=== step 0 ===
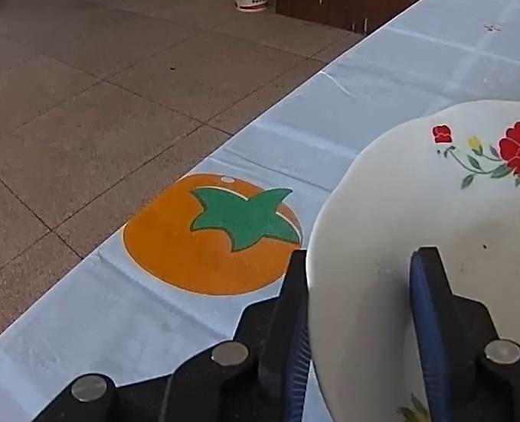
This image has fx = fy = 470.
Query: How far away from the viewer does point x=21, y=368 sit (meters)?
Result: 0.17 m.
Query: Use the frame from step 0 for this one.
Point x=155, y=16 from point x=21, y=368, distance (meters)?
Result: 3.02 m.
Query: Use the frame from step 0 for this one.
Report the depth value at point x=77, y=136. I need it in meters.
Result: 1.82 m.
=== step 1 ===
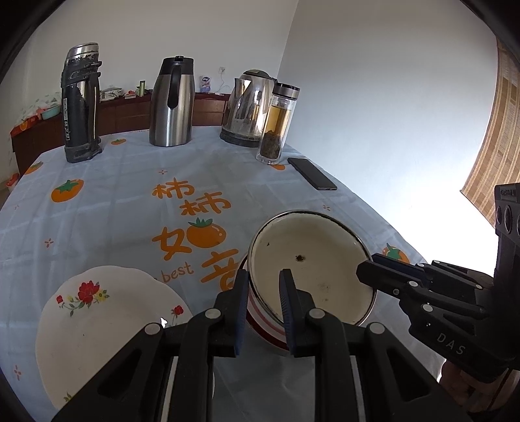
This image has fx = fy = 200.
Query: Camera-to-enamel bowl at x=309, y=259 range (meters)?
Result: 0.18 m.
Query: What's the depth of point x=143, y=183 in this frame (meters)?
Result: 0.33 m.
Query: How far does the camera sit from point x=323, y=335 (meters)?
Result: 0.06 m.
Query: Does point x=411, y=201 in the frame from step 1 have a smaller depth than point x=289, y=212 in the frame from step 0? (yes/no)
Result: No.
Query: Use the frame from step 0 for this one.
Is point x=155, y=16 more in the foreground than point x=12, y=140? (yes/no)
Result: No.
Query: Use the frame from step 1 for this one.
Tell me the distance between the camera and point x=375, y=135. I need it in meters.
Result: 1.33 m.
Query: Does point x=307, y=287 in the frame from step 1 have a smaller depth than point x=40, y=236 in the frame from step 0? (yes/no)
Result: Yes.
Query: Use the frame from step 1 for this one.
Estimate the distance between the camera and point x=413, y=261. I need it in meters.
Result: 0.34 m.
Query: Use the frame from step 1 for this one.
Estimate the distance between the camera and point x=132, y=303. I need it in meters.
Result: 0.15 m.
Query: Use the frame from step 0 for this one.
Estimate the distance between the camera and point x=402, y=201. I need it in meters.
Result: 0.14 m.
